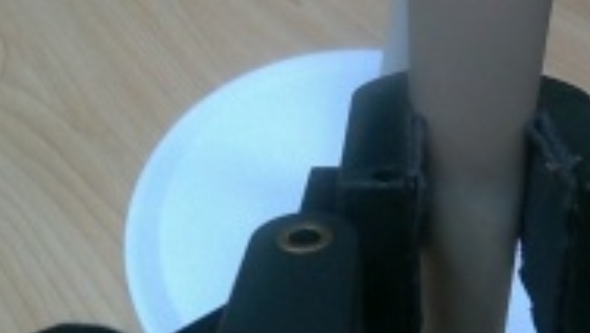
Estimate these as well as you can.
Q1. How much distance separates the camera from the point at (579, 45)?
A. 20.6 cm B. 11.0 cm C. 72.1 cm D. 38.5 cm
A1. D.

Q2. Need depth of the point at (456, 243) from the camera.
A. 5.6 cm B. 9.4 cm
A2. B.

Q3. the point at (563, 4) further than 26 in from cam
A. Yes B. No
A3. B.

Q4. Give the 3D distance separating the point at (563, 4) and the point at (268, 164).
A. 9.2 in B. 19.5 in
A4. A.

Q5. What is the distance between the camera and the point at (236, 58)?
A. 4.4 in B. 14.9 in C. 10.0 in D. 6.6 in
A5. B.

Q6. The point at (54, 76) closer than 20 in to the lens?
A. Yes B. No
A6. A.

